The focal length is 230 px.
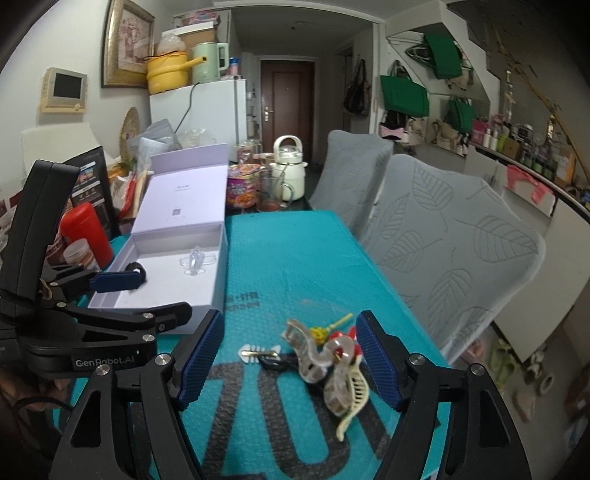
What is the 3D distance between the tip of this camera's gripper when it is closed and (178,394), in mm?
81

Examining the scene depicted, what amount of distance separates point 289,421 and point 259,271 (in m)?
0.27

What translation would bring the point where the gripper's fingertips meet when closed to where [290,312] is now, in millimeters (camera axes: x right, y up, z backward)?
(-1, -55, -206)

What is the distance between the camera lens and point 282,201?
61.8 centimetres

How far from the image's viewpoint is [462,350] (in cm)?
31.4

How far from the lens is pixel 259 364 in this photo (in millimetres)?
263

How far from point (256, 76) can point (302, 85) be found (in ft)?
2.65

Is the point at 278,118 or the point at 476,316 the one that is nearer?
the point at 476,316

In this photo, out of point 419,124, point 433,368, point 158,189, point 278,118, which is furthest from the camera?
point 278,118

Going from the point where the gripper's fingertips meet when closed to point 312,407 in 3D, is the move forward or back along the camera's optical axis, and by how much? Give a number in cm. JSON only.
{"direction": "forward", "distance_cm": 8.6}

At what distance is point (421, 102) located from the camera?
52.98 inches

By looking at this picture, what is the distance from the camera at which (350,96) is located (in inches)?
71.51

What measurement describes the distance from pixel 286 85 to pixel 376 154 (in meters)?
3.51

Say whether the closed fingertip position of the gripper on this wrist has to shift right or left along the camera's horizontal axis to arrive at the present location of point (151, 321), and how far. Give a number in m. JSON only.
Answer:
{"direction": "left", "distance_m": 0.086}

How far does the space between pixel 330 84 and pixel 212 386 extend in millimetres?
3718

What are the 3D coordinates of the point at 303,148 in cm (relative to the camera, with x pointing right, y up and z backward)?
(24.5, 186.6, -380.3)

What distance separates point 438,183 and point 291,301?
0.42 metres

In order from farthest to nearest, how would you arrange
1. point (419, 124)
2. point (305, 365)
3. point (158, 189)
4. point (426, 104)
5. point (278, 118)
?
1. point (278, 118)
2. point (419, 124)
3. point (426, 104)
4. point (158, 189)
5. point (305, 365)

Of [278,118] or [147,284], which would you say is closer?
[147,284]

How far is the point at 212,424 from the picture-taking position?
0.19 meters

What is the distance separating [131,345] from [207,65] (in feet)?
4.11

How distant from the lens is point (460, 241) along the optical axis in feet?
1.18

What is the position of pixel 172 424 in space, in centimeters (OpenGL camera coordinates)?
(-3.2, -4.8, -4.3)

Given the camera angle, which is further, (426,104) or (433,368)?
(426,104)

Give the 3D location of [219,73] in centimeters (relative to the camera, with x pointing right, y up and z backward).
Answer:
(-36.6, 92.2, -86.5)

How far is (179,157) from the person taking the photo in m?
0.53

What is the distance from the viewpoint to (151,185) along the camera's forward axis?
505 mm
